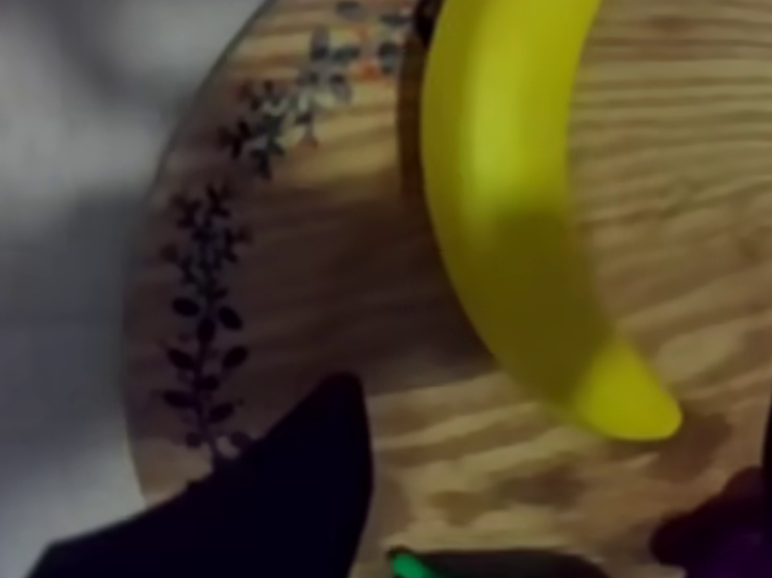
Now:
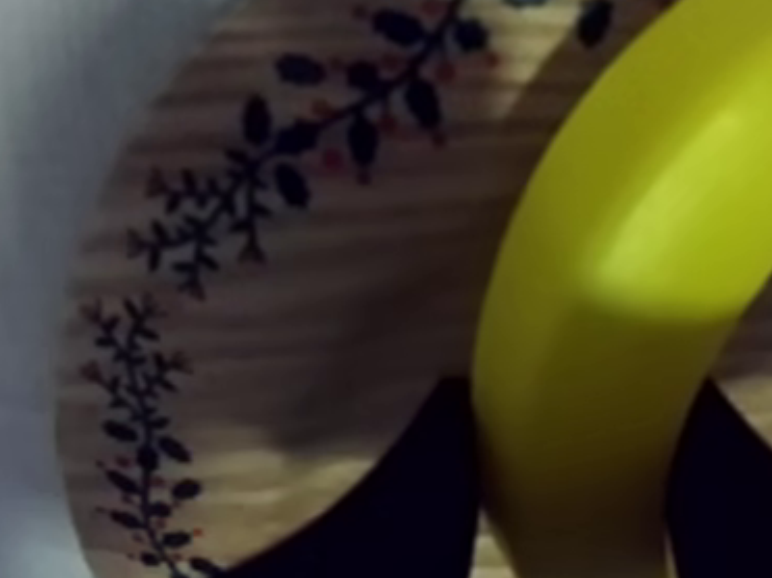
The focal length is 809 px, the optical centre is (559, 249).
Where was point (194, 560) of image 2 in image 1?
[233, 434]
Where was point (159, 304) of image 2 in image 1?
[234, 185]
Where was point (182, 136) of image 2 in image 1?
[267, 55]
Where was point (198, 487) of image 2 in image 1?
[246, 353]
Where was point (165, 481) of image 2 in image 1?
[218, 352]
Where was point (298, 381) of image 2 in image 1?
[332, 244]
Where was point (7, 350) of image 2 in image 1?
[74, 269]
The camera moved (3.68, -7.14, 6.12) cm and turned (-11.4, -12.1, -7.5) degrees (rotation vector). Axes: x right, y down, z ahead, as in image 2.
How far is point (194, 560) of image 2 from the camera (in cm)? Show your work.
In image 1: (233, 434)
Lens distortion: too large to triangulate
Depth by eye: about 16.0 cm
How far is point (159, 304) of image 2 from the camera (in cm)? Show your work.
In image 1: (234, 185)
Lens distortion: too large to triangulate
Depth by eye: about 13.1 cm
